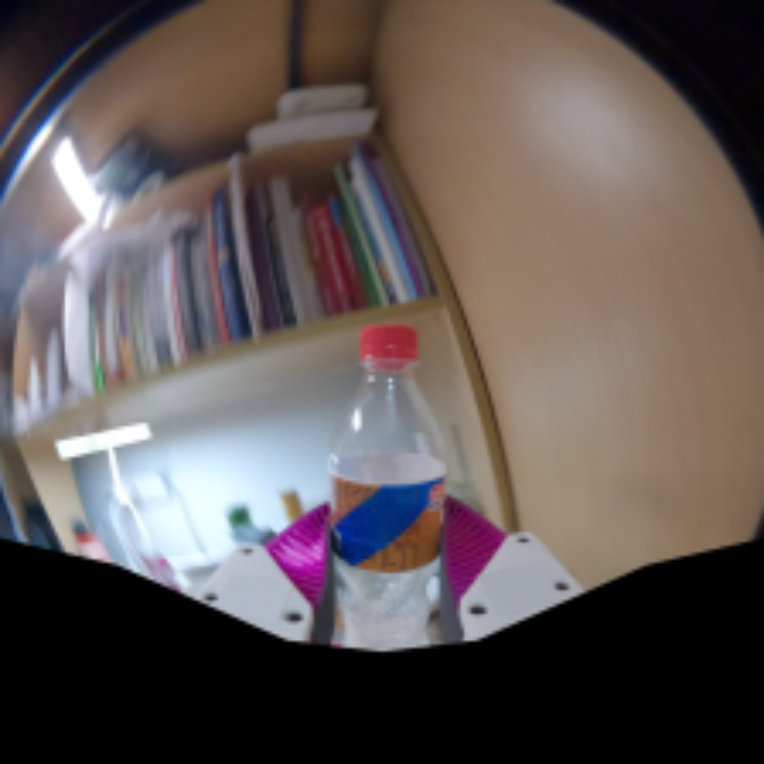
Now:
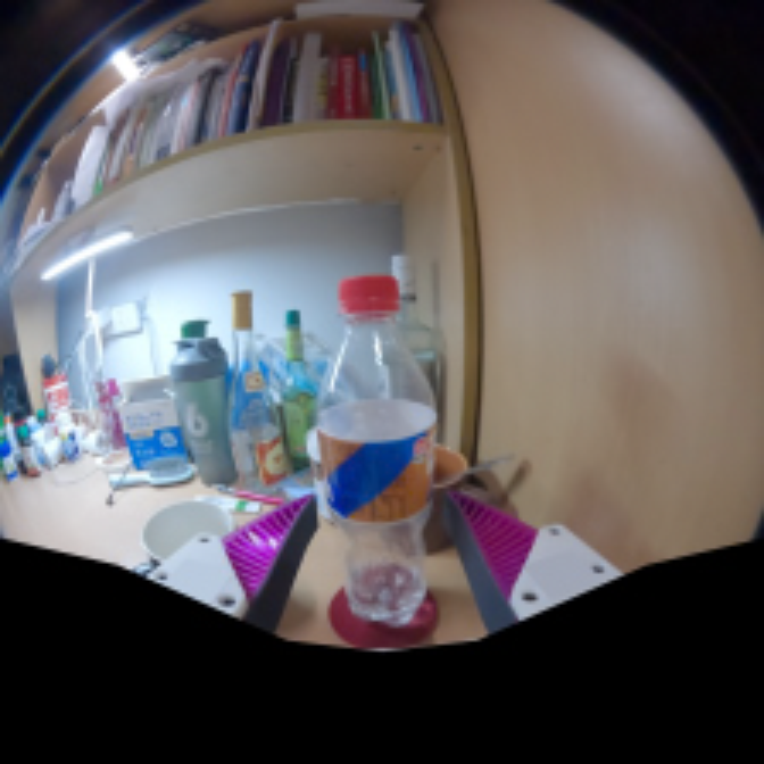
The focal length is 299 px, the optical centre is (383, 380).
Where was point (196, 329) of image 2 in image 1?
[242, 516]
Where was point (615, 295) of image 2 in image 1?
[618, 466]
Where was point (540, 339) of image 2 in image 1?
[565, 494]
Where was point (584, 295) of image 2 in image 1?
[595, 465]
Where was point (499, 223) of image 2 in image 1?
[512, 398]
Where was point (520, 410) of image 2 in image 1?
[557, 541]
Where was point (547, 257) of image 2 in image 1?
[561, 435]
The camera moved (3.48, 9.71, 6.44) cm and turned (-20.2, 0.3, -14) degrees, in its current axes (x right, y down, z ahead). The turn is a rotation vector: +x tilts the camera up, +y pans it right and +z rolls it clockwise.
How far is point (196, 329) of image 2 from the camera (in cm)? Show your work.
In image 1: (242, 516)
Lens distortion: too large to triangulate
Depth ≈ 43.9 cm
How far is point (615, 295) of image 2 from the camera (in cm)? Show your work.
In image 1: (618, 466)
Lens distortion: too large to triangulate
Depth ≈ 12.9 cm
